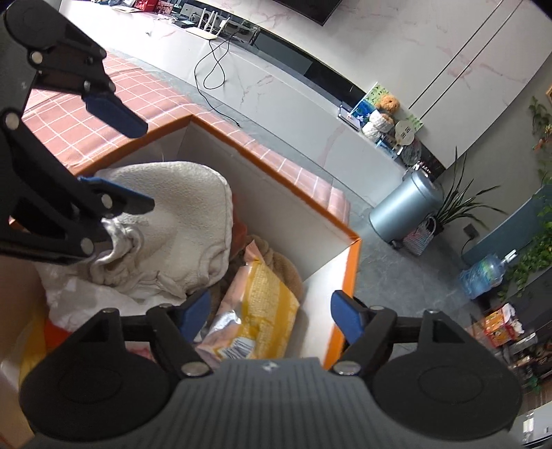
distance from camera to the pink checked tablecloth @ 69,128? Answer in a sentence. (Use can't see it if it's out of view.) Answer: In camera coordinates, the pink checked tablecloth @ 69,128 has a depth of 24.9 cm.
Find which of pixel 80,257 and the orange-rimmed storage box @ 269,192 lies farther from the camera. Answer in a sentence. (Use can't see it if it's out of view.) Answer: As for pixel 80,257 and the orange-rimmed storage box @ 269,192, the farther away is the orange-rimmed storage box @ 269,192.
